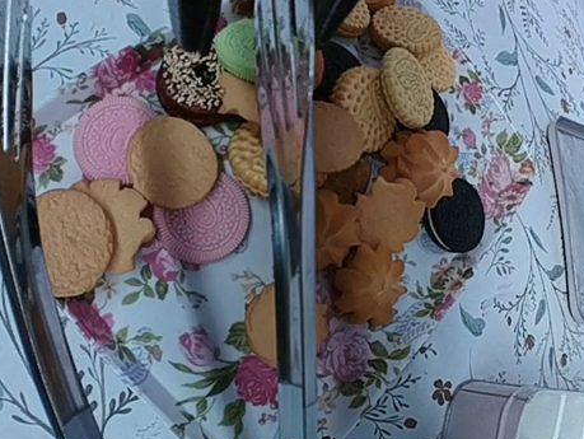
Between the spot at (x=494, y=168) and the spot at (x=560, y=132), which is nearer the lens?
spot at (x=494, y=168)
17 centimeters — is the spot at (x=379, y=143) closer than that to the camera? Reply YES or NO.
NO
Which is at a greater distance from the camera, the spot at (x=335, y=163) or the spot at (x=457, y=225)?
spot at (x=457, y=225)
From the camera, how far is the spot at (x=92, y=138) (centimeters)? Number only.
18.2
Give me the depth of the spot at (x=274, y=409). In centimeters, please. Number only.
19.7
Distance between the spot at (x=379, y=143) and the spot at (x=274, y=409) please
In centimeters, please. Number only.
15.0
